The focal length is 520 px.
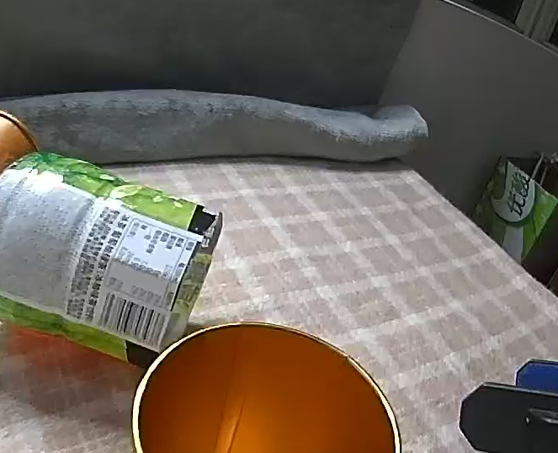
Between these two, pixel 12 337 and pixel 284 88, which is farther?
pixel 284 88

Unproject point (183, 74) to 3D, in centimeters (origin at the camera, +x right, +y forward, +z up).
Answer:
(-7.8, 43.0, 13.4)

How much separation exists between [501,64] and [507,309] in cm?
40.7

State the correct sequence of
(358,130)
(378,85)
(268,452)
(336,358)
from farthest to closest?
(378,85) > (358,130) > (268,452) > (336,358)

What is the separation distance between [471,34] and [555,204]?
269 mm

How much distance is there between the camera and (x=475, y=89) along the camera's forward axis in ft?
2.070

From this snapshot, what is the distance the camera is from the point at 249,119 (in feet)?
1.406

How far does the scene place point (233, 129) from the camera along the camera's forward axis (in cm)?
42.7

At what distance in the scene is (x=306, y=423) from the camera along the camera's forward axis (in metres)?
0.164

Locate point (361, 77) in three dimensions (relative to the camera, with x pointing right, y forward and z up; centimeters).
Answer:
(8.8, 53.1, 16.1)

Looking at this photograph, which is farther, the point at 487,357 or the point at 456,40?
the point at 456,40

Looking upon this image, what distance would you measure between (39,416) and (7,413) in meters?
0.015

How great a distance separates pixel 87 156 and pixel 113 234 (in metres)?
0.203

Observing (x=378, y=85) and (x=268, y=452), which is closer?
(x=268, y=452)

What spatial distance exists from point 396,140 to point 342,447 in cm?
39.6

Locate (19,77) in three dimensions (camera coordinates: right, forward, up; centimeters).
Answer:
(-19.0, 35.3, 12.5)

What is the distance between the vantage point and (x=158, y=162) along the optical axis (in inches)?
16.02

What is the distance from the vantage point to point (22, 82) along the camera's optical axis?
1.172 ft

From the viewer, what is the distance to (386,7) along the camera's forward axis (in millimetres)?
490

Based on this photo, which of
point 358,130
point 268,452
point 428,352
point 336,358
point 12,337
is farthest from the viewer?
point 358,130

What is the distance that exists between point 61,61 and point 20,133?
11.5 cm

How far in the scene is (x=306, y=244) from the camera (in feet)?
1.190

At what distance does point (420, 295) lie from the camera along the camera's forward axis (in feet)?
1.149
